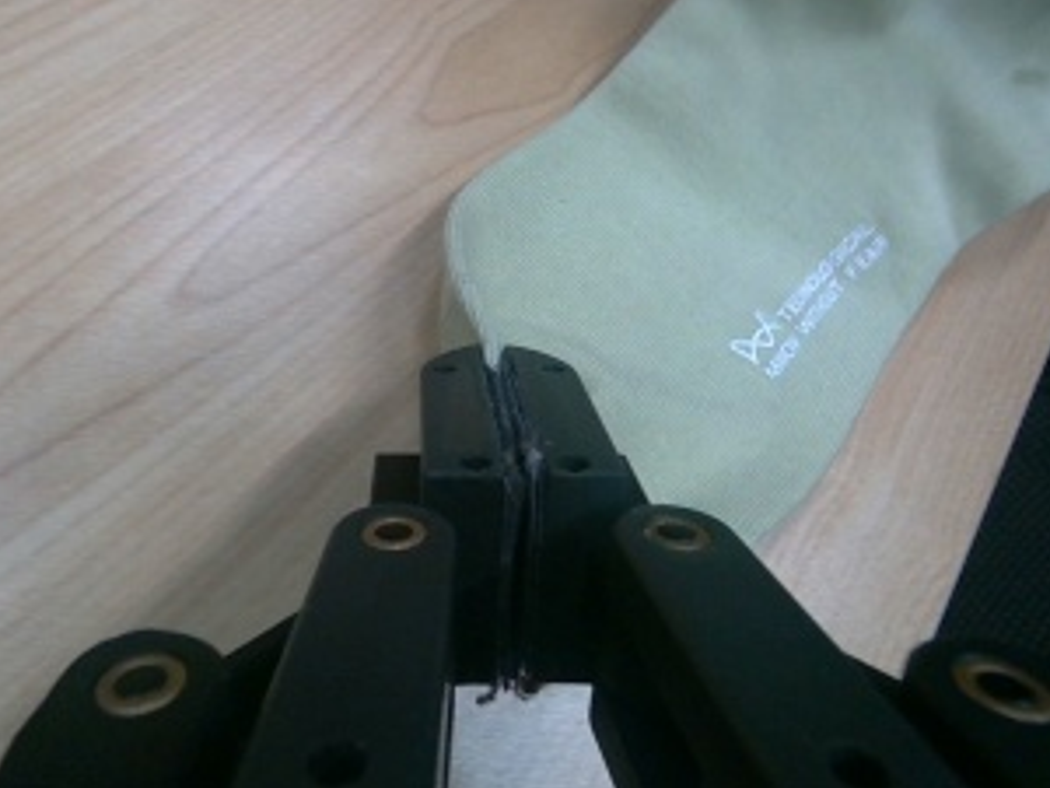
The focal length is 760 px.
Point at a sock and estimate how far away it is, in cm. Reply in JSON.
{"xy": [705, 243], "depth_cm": 13.9}
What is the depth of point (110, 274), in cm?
11.5
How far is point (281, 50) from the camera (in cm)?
14.2
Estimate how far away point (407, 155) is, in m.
0.140
